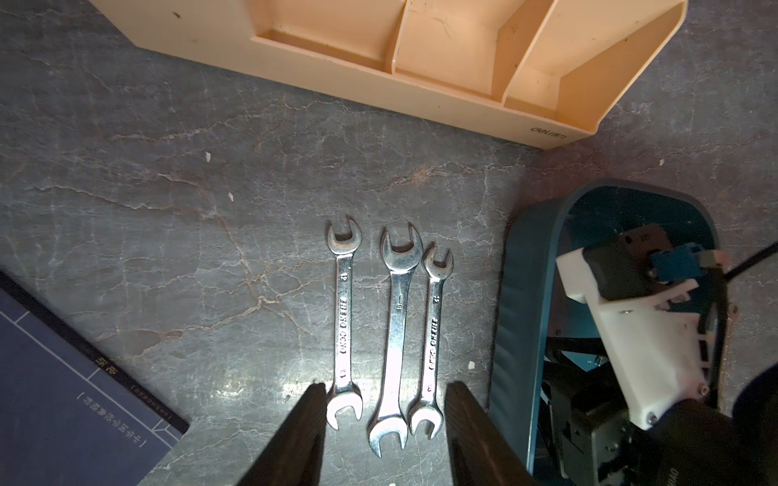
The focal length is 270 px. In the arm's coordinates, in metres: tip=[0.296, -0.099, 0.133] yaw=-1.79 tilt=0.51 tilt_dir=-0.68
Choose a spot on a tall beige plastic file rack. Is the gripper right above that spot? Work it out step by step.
Tall beige plastic file rack: pixel (514, 69)
Where the gripper would land: (349, 309)
Error right in the picture ≈ 0.104 m
Error up in the picture ≈ 0.153 m
Picture right, in the arm's axes = (cos(yaw), sin(yaw)) = (cos(-1.79), sin(-1.79)) = (-0.217, -0.976)
Picture up, in the arm's axes = (-sin(yaw), cos(yaw)) = (0.976, -0.217)
Move = error right * picture right + error up * picture up = 0.104 * (-0.217, -0.976) + 0.153 * (0.976, -0.217) = (0.127, -0.135) m
New position = tip + move = (0.296, -0.099) + (0.127, -0.135) = (0.423, -0.234) m
Distance to move = sqrt(0.127^2 + (-0.135)^2) = 0.185 m
Lined up (within 0.02 m)? 0.185 >= 0.02, so no
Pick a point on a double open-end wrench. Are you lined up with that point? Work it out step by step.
Double open-end wrench: pixel (390, 422)
Where the gripper would land: (349, 309)
Error right in the picture ≈ 0.034 m
Error up in the picture ≈ -0.091 m
Picture right, in the arm's axes = (cos(yaw), sin(yaw)) = (cos(-1.79), sin(-1.79)) = (-0.217, -0.976)
Picture up, in the arm's axes = (-sin(yaw), cos(yaw)) = (0.976, -0.217)
Move = error right * picture right + error up * picture up = 0.034 * (-0.217, -0.976) + (-0.091) * (0.976, -0.217) = (-0.096, -0.013) m
New position = tip + move = (0.296, -0.099) + (-0.096, -0.013) = (0.200, -0.112) m
Distance to move = sqrt((-0.096)^2 + (-0.013)^2) = 0.097 m
Lined up (within 0.02 m)? 0.097 >= 0.02, so no
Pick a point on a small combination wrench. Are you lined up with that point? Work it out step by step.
Small combination wrench: pixel (344, 397)
Where the gripper would land: (349, 309)
Error right in the picture ≈ -0.004 m
Error up in the picture ≈ -0.066 m
Picture right, in the arm's axes = (cos(yaw), sin(yaw)) = (cos(-1.79), sin(-1.79)) = (-0.217, -0.976)
Picture up, in the arm's axes = (-sin(yaw), cos(yaw)) = (0.976, -0.217)
Move = error right * picture right + error up * picture up = -0.004 * (-0.217, -0.976) + (-0.066) * (0.976, -0.217) = (-0.064, 0.018) m
New position = tip + move = (0.296, -0.099) + (-0.064, 0.018) = (0.232, -0.081) m
Distance to move = sqrt((-0.064)^2 + 0.018^2) = 0.066 m
Lined up (within 0.02 m)? 0.066 >= 0.02, so no
